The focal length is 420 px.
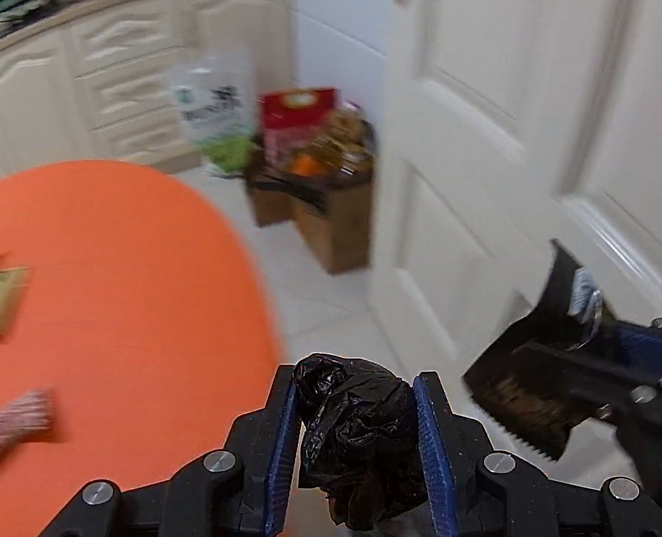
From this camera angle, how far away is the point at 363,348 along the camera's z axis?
111.6 centimetres

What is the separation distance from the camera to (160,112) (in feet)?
4.974

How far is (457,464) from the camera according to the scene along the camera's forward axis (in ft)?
0.261

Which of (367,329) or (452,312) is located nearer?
(452,312)

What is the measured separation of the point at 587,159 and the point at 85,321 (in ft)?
1.515

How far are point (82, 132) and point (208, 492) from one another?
1.756 meters

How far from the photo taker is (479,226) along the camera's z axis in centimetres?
58.4

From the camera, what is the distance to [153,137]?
1.578m

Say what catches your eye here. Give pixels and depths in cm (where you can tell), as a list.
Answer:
- crumpled black plastic bag (362,446): 10.8 cm
- cream door (591,74): 32.2 cm
- red-and-white striped wrapper (9,429)
- orange table (97,344): 26.3 cm

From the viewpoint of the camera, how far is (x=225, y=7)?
1.336m

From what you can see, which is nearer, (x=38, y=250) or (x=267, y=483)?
(x=267, y=483)

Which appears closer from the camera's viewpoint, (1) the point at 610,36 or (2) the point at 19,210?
(1) the point at 610,36

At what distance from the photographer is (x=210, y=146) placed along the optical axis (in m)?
1.594

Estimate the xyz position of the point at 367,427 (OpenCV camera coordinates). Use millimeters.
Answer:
(9, 42, 110)

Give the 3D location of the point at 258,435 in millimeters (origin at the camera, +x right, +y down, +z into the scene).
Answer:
(-16, 37, 91)

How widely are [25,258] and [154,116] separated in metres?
1.381

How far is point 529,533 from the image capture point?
56 mm

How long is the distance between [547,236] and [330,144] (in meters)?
0.836
